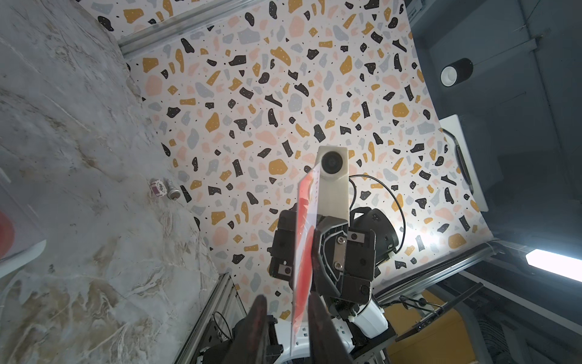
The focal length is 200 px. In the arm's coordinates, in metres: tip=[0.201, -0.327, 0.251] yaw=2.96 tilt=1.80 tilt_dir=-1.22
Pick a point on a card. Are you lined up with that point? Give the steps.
Card: at (304, 246)
Where the gripper would land, going straight down: below the picture
Error right in the picture ≈ -0.017 m
Error up in the picture ≈ 0.017 m
Picture right, in the arm's axes = (cos(yaw), sin(yaw)) = (cos(2.96), sin(2.96)) = (-0.984, 0.181)
Picture up, in the arm's axes = (-sin(yaw), cos(yaw)) = (-0.181, -0.984)
Move = error right · picture right + error up · picture up = -0.017 · (-0.984, 0.181) + 0.017 · (-0.181, -0.984) = (0.014, -0.020) m
Goal = tip + move = (0.201, -0.327) + (0.014, -0.020) = (0.215, -0.347) m
Length of the move = √(0.014² + (-0.020)²) = 0.024 m
Lined up (within 0.02 m)? 0.024 ≥ 0.02, so no
